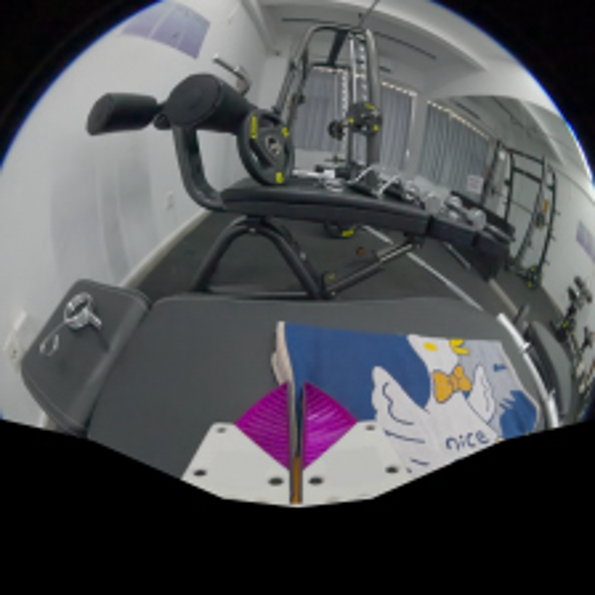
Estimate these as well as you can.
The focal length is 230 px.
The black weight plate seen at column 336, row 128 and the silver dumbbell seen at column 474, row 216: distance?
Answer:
2861 millimetres
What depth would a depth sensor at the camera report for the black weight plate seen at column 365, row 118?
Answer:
1429 millimetres
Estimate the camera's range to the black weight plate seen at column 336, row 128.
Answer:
2627 millimetres
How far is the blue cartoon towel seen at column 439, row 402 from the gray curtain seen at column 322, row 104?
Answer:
4660 millimetres
